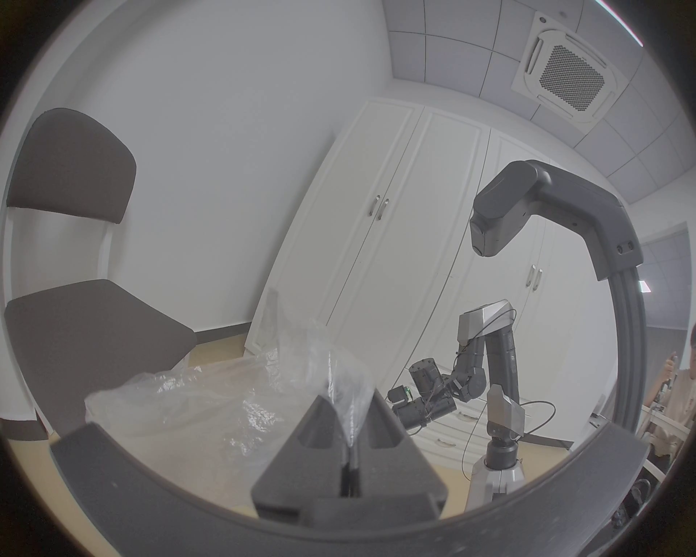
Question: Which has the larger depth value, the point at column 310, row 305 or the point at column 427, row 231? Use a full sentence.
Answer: Between the point at column 310, row 305 and the point at column 427, row 231, the greater distance from the camera belongs to the point at column 310, row 305.

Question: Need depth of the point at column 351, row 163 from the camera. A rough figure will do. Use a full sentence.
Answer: The distance between the lens and the point at column 351, row 163 is 88 centimeters.

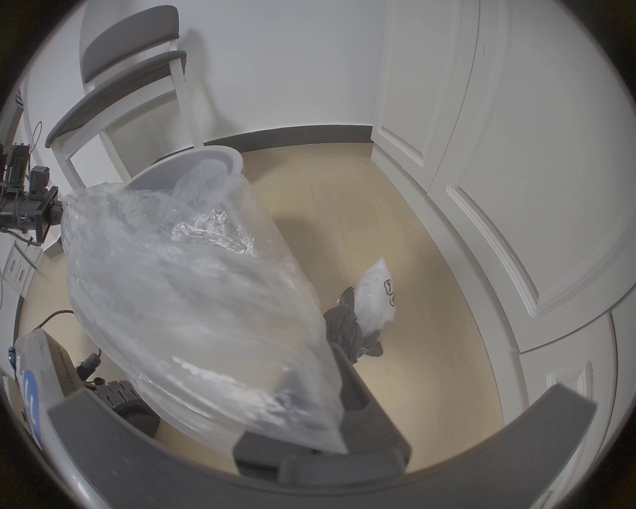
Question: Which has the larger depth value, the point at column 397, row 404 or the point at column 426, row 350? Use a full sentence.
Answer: Between the point at column 397, row 404 and the point at column 426, row 350, the greater distance from the camera belongs to the point at column 426, row 350.

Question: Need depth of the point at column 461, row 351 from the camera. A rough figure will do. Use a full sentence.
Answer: The distance between the lens and the point at column 461, row 351 is 24 centimeters.

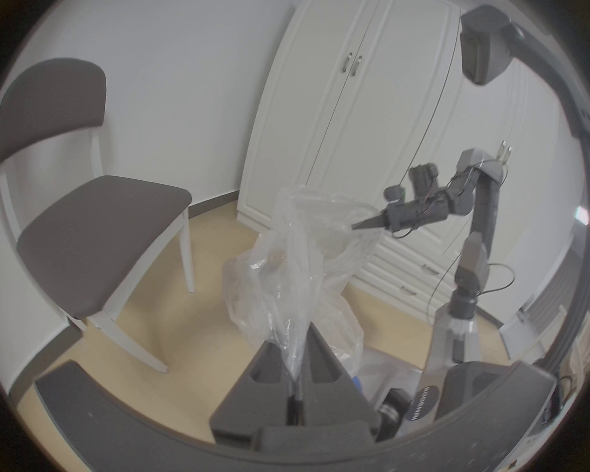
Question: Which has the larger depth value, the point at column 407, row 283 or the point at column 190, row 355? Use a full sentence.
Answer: Between the point at column 407, row 283 and the point at column 190, row 355, the greater distance from the camera belongs to the point at column 407, row 283.

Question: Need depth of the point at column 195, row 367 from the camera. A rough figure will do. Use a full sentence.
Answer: The distance between the lens and the point at column 195, row 367 is 38 centimeters.

